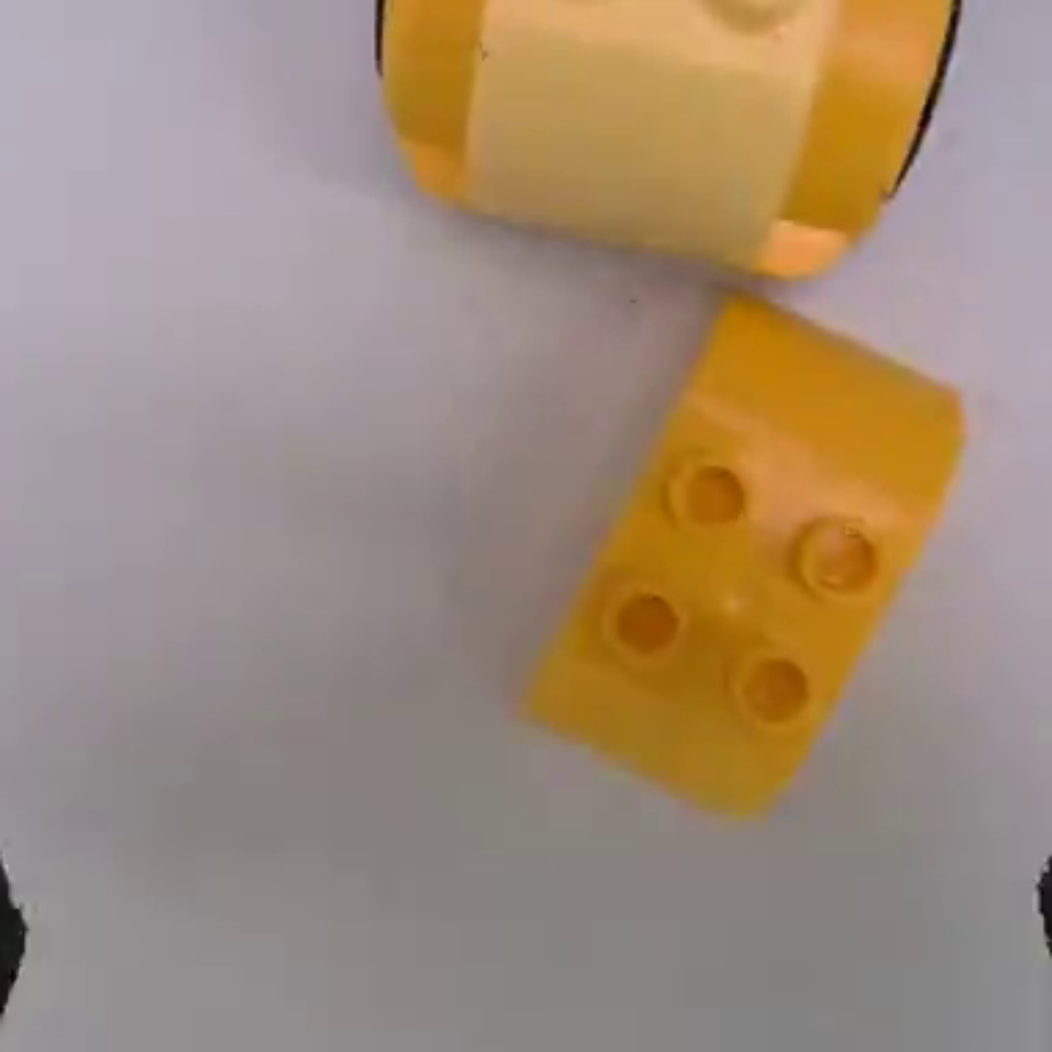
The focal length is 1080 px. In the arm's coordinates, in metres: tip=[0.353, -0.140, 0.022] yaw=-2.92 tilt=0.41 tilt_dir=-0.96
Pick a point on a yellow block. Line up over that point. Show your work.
Yellow block: at (769, 532)
Spot straight below the gripper: (586, 733)
Gap right in the picture ≈ 0.022 m
Gap up in the picture ≈ 0.028 m
Picture right, in the arm's axes = (cos(yaw), sin(yaw)) = (cos(-2.92), sin(-2.92)) = (-0.976, -0.220)
Picture up, in the arm's axes = (-sin(yaw), cos(yaw)) = (0.220, -0.976)
Move = gap right × picture right + gap up × picture up = 0.022 × (-0.976, -0.220) + 0.028 × (0.220, -0.976) = (-0.015, -0.032) m
Target = tip + move = (0.353, -0.140) + (-0.015, -0.032) = (0.338, -0.172) m
Length of the move = √((-0.015)² + (-0.032)²) = 0.035 m
Already lined up (within 0.02 m)? 0.035 ≥ 0.02, so no
